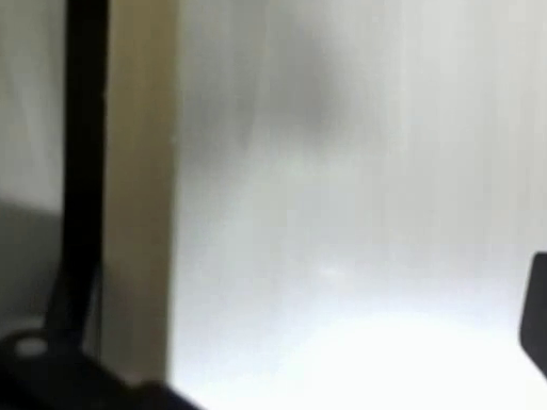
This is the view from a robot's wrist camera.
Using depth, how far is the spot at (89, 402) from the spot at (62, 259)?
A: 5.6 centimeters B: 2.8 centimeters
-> A
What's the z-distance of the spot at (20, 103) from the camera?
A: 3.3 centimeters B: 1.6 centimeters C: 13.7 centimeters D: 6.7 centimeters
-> C
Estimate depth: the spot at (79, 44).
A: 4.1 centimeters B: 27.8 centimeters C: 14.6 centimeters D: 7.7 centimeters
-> C
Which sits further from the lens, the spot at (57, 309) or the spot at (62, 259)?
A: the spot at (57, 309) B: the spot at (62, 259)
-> B
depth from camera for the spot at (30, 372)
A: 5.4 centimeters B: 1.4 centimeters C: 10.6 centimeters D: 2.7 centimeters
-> C
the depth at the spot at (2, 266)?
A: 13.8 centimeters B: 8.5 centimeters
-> A
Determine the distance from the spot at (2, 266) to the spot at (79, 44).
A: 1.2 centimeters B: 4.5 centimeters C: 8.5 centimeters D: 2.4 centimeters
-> B
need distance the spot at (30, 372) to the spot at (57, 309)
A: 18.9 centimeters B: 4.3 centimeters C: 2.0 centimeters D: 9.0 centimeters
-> C
